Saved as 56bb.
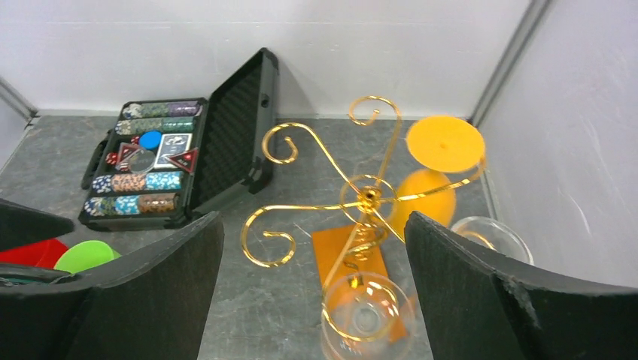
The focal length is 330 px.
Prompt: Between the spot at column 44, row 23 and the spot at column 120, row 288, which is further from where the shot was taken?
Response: The spot at column 44, row 23

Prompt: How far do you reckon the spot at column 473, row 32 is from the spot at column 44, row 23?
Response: 87.8cm

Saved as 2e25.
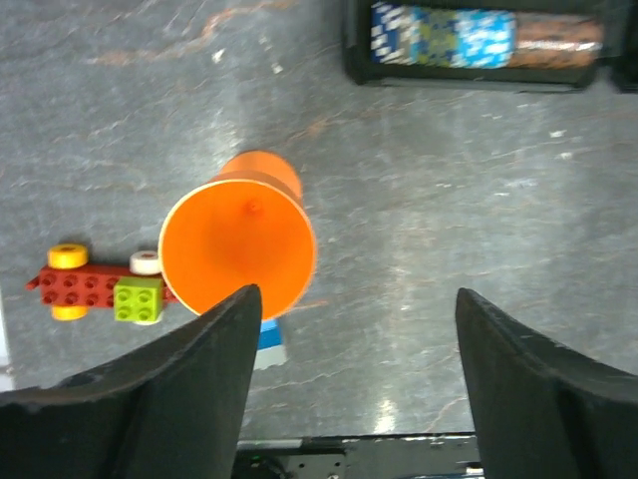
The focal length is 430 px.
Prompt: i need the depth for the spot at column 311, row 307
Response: 43.2cm

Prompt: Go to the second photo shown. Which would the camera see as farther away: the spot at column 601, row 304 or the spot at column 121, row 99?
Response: The spot at column 601, row 304

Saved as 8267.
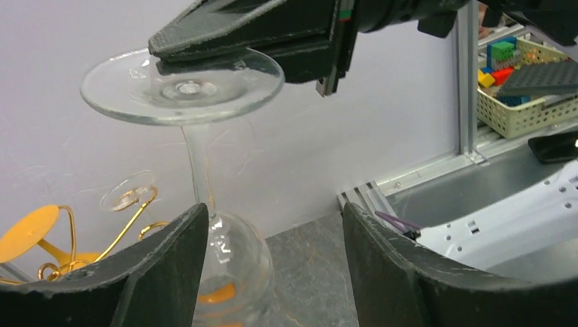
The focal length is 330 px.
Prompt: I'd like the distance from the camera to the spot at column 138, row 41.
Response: 49.5cm

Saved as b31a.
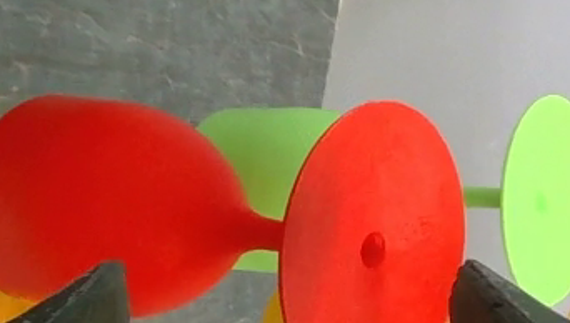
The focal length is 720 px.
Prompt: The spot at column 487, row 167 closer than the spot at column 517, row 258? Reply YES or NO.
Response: NO

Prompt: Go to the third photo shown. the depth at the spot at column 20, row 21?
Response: 45.4cm

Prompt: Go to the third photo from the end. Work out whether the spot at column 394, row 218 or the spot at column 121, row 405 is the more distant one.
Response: The spot at column 394, row 218

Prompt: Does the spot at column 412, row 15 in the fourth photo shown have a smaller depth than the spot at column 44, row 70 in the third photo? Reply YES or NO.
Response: NO

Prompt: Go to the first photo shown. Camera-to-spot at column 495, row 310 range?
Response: 7.4cm

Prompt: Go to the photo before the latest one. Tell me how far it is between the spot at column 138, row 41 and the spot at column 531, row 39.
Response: 88.7cm

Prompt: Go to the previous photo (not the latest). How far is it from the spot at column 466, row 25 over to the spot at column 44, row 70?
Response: 69.3cm

